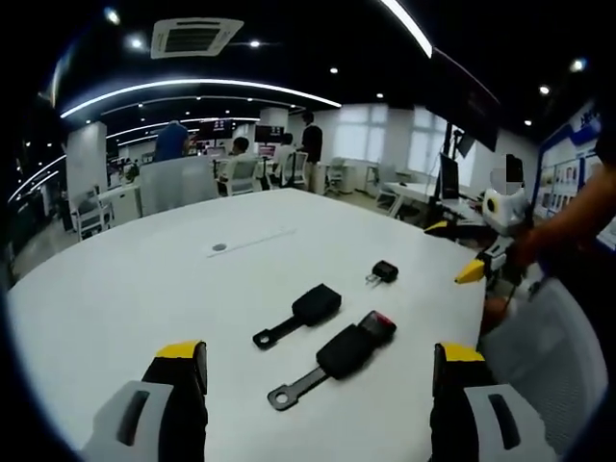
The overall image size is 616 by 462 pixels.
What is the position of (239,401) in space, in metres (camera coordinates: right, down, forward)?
(-0.090, 0.182, 0.172)

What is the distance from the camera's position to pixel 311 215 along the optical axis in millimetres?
764

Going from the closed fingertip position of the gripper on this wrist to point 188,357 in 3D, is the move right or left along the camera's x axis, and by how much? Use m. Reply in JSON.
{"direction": "left", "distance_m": 0.065}

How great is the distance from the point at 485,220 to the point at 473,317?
7.65 inches

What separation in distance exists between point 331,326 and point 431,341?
169 millimetres

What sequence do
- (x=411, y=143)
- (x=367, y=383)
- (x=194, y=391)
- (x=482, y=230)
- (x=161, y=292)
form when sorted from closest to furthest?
(x=194, y=391) → (x=367, y=383) → (x=482, y=230) → (x=161, y=292) → (x=411, y=143)

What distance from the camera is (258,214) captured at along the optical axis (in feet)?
2.423

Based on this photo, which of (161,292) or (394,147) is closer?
(161,292)

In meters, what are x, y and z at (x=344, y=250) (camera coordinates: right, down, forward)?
(0.071, 0.014, 0.523)

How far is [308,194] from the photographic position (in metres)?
1.059

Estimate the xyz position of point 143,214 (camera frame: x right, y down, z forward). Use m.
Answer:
(-0.898, -0.162, 0.767)

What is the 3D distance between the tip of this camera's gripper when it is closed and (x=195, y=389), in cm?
7.9

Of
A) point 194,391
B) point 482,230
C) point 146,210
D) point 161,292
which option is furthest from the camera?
point 146,210

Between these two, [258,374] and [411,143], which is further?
[411,143]

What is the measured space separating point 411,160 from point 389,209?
6.717 feet

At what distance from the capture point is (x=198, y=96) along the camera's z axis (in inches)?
130.79

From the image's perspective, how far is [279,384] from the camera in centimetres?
20.2

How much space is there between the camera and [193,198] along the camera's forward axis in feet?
3.093

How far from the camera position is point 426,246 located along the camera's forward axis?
1.914ft

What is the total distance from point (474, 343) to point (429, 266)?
26.1 centimetres

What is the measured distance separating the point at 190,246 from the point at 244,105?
6.033 m

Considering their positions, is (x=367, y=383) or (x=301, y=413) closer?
(x=301, y=413)

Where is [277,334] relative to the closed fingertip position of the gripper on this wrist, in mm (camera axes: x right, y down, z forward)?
(-60, 71, 156)

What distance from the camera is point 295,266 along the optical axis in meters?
0.442

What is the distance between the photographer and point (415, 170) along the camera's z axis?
11.388ft

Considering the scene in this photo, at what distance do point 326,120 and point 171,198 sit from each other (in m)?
4.910

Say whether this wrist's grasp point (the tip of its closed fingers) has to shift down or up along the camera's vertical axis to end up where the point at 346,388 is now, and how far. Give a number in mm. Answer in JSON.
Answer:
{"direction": "down", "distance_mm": 117}
